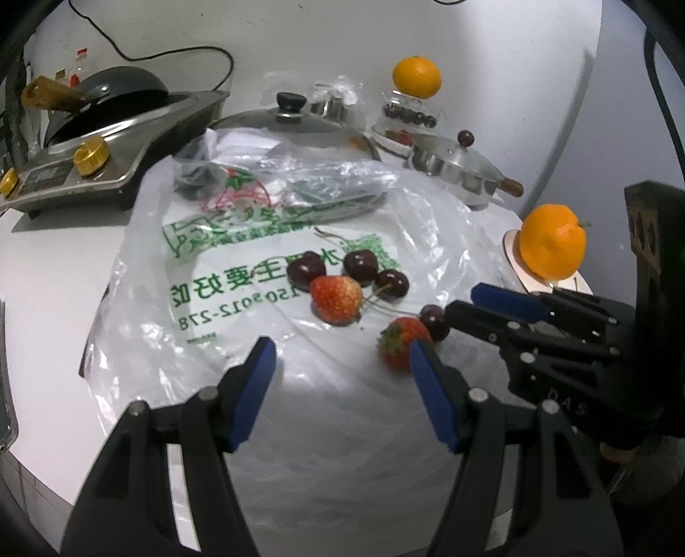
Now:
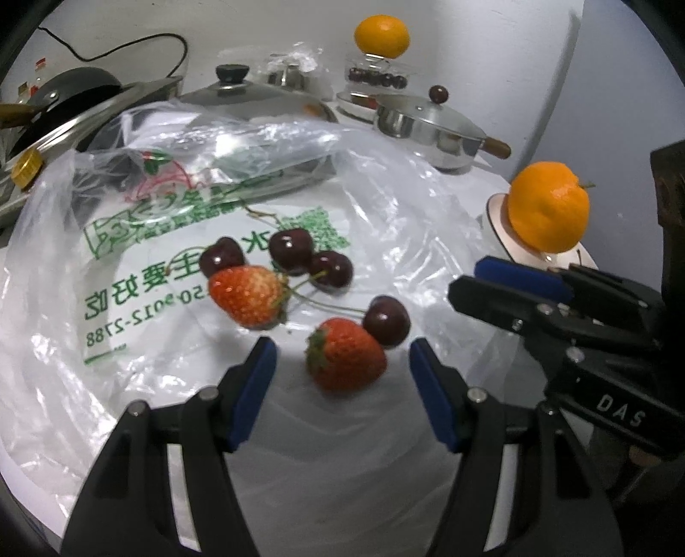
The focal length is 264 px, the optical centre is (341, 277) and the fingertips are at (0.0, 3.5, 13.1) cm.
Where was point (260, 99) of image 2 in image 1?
[320, 132]
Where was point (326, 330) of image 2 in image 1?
[401, 323]
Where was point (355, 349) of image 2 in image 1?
[420, 337]
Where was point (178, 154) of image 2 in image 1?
[262, 176]
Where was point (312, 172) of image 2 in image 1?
[367, 203]
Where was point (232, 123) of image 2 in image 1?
[309, 156]
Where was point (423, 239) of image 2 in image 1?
[458, 263]
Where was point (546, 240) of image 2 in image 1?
[549, 270]
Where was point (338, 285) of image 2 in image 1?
[398, 296]
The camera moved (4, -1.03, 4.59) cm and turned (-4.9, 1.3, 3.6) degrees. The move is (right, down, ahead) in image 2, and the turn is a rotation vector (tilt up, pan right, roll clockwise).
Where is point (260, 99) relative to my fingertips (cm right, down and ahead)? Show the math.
In image 1: (320, 132)
Lens distortion: too large to triangulate
Estimated depth ≈ 22.8 cm
Right of the camera ≈ -8.7 cm
Down from the camera ≈ -19.3 cm
Offset = (right, down, depth) - fingertips = (-8.7, -19.3, 22.8) - (0.0, 3.5, 13.1) = (-8.7, -22.8, 9.7) cm
Between the fingers? no
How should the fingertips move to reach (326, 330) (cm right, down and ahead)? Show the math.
In image 1: (401, 323)
Lens distortion: small
Without the rotation = (401, 323) rotated by (4.9, -1.3, -3.6) degrees = (396, 296)
Shift in x = 396 - 326 = 70 px
Pixels from centre = 396 - 341 = 55 px
Depth = (focal length × move right - pixels from centre × move ahead) / shift = (264 × 4 - 55 × 4.59) / 70 = (1056 - 252.45) / 70 = 803.55 / 70 = 11.5 cm
Right of the camera = (x - centre x) × depth / focal length = (326 - 341) × 11.5 / 264 = -0.7 cm
Down from the camera = (y - centre y) × depth / focal length = (330 - 277) × 11.5 / 264 = 2.3 cm
Offset = (right, down, depth) - fingertips = (-0.7, 2.3, 11.5) - (0.0, 3.5, 13.1) = (-0.7, -1.2, -1.6) cm
Between the fingers? maybe
